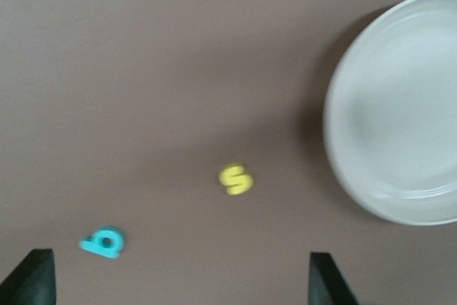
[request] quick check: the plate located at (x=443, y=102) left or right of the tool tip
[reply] Right!
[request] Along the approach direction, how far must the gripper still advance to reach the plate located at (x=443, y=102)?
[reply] I'd say 21.1 centimetres.
